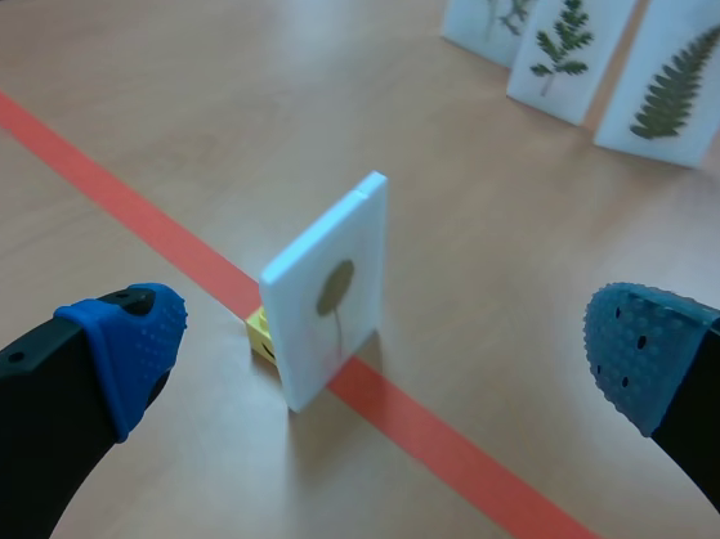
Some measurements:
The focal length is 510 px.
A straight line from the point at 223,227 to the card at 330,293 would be 115mm long.
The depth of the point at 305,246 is 147mm.
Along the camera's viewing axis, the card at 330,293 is 172mm out.
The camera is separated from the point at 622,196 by 303mm.
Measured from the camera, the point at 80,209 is 266mm away.
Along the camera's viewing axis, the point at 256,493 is 178mm out.
